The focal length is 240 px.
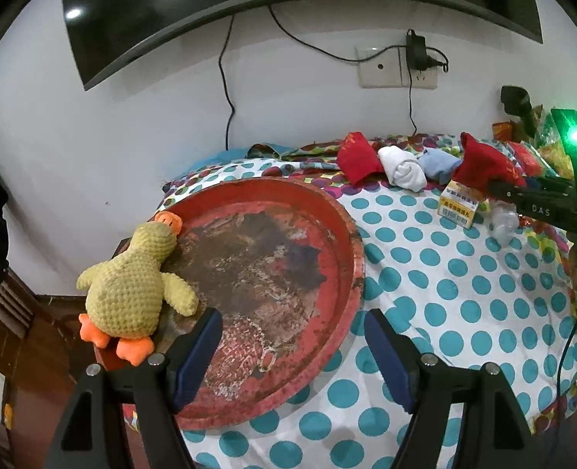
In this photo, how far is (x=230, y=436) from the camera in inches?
5.27

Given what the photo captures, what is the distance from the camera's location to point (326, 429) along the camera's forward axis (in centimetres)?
13.1

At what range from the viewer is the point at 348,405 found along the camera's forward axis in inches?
5.58

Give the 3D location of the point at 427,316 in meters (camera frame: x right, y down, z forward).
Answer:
(0.124, 0.072, 0.177)

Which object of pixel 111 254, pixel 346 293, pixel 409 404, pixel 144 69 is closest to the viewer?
pixel 409 404

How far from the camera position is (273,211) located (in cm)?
33.2

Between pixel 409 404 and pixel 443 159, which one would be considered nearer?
pixel 409 404

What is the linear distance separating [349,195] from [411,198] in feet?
0.295

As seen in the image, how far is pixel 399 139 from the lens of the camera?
0.430 meters

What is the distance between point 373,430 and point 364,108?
0.498 m

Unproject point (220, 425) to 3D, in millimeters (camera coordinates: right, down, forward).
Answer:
(-45, 124, 114)

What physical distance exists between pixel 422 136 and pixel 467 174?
26.9 centimetres

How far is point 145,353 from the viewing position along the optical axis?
190mm

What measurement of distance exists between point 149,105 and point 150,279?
40.1cm

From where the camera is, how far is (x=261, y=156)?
0.441 m

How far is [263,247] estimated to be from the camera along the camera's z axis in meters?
0.284

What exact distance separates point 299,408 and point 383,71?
518mm

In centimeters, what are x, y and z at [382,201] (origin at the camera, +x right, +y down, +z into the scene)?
(12.7, -4.6, 30.4)

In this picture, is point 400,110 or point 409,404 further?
point 400,110

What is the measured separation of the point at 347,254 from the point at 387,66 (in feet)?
1.242

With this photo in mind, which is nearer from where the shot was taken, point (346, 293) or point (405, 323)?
point (405, 323)

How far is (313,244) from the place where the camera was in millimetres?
270

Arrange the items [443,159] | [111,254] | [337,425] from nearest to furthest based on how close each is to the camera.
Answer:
[337,425]
[443,159]
[111,254]
